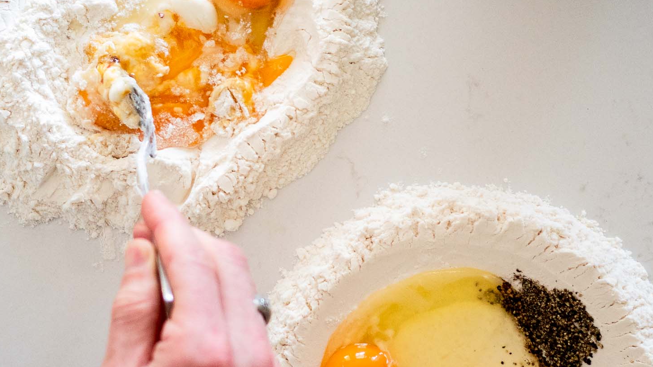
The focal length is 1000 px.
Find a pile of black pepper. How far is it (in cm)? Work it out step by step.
Location: (551, 324)
Opposite edges: (506, 282), (588, 363)
Size in the image = sqrt((588 - 506)^2 + (363 - 282)^2) = 115 px
Actual size: about 5.3 cm
Distance = focal length * actual size / size in the image = 1000 * 5.3 / 115 = 46.1 cm
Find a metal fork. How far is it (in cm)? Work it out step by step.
Location: (145, 179)
Opposite edges: (136, 82), (166, 318)
Size in the image = sqrt((166 - 136)^2 + (318 - 82)^2) = 238 px
Actual size: about 10.5 cm
Distance = focal length * actual size / size in the image = 1000 * 10.5 / 238 = 44.1 cm
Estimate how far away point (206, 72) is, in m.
0.476
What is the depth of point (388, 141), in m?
0.486
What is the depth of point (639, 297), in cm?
46.7
